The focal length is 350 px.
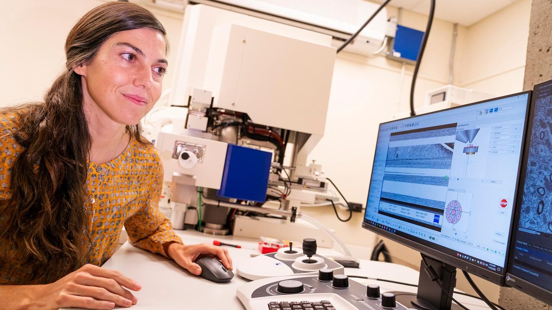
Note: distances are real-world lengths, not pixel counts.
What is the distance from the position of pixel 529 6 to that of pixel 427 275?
329 centimetres

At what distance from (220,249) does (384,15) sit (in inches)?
123

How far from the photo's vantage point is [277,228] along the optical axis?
158cm

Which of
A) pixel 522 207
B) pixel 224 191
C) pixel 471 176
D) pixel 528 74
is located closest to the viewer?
pixel 522 207

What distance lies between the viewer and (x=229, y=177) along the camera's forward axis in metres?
1.42

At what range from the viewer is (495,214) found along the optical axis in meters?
0.60

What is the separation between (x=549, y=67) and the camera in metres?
0.97

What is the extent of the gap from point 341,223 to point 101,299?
2.86 meters

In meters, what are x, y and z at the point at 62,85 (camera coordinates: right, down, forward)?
(-0.52, -0.17, 0.85)

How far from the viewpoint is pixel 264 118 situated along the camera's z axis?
1.51m

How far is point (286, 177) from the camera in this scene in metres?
1.92

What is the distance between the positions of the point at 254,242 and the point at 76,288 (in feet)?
3.06

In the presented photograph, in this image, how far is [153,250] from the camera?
1023 millimetres

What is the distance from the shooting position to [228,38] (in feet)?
4.90

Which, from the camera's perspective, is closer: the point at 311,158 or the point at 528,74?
the point at 528,74

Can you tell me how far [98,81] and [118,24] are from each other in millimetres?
147

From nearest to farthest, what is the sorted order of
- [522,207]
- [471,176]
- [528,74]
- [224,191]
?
1. [522,207]
2. [471,176]
3. [528,74]
4. [224,191]

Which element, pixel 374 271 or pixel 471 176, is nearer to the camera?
pixel 471 176

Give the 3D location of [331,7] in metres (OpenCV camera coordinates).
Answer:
(0.47, -1.26, 2.98)

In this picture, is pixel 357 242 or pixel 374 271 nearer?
pixel 374 271

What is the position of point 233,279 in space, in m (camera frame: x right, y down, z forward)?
(-0.11, 0.31, 0.87)

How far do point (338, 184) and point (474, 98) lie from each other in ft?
4.79

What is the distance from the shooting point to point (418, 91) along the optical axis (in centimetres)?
359
